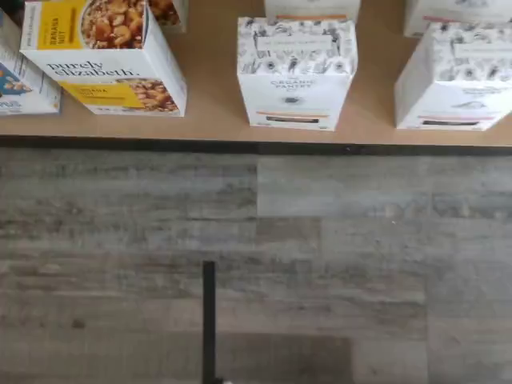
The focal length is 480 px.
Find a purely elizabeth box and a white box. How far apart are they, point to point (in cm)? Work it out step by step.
Purely elizabeth box: at (108, 56), depth ≈ 50.8 cm
White box: at (296, 74), depth ≈ 50.3 cm
Offset in the image plane ≈ 19.7 cm
Depth offset = 50.8 - 50.3 = 0.5 cm
Straight-line distance = √(offset in the image plane² + depth offset²) = √(19.7² + 0.5²) = 19.7 cm
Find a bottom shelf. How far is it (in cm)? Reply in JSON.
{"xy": [210, 96], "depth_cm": 69.3}
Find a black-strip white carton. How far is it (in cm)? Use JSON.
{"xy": [455, 76], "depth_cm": 49.5}
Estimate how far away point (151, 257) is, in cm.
73.5
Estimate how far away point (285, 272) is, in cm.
72.0
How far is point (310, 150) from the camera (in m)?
0.73
